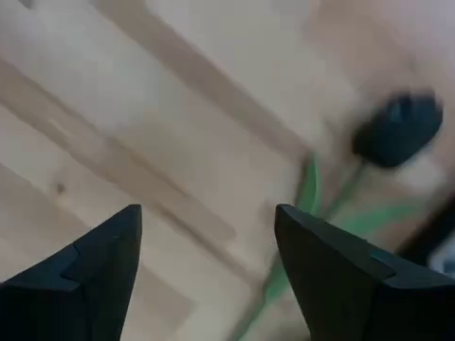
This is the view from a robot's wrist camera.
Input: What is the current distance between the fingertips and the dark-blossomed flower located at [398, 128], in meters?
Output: 0.123 m
